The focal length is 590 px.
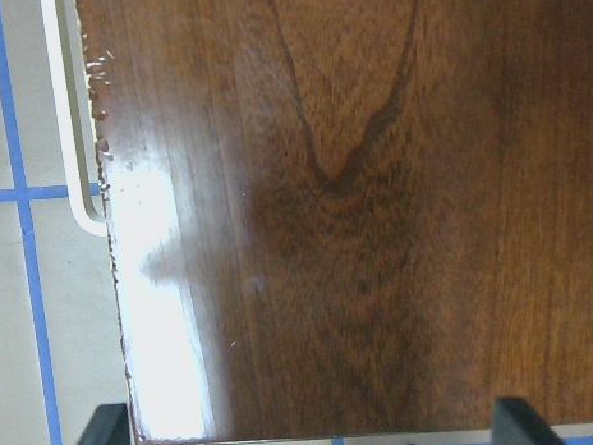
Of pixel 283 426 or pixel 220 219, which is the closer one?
pixel 220 219

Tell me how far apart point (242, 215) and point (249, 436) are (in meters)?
0.102

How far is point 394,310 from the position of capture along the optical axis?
0.851 ft

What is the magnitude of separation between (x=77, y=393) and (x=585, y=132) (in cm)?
42.9

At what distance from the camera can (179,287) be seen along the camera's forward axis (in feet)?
0.838

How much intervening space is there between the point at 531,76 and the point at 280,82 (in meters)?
0.100

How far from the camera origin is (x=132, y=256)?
0.252 metres

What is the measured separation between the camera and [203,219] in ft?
0.818

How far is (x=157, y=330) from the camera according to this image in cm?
26.0

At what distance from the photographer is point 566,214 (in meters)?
0.252

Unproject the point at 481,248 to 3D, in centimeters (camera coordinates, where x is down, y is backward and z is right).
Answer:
(1.1, -25.5, 7.7)

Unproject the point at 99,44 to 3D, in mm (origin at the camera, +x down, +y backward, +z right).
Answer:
(-72, -234, -80)

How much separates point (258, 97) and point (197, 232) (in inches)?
2.44

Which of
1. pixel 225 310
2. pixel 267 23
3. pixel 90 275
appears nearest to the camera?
pixel 267 23

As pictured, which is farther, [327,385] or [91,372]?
[91,372]

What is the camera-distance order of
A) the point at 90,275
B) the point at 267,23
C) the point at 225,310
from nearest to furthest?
the point at 267,23 < the point at 225,310 < the point at 90,275

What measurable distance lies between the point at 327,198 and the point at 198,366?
9.4 centimetres

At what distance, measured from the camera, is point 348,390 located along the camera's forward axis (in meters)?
0.267

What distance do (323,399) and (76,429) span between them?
320 millimetres

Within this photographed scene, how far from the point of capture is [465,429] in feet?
0.890

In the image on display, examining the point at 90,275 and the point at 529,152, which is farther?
the point at 90,275

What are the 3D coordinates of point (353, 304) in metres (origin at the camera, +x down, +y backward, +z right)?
(0.035, -0.258, 0.024)

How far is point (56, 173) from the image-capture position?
455 mm
